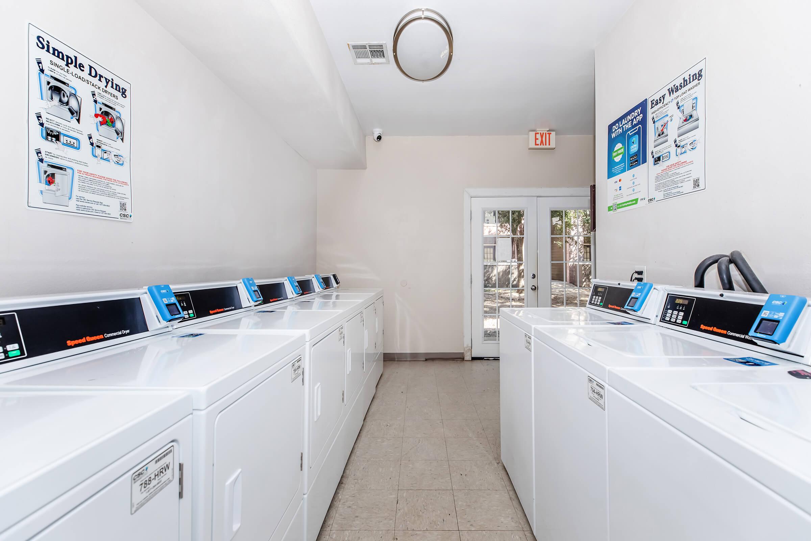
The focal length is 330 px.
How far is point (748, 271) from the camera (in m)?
1.094
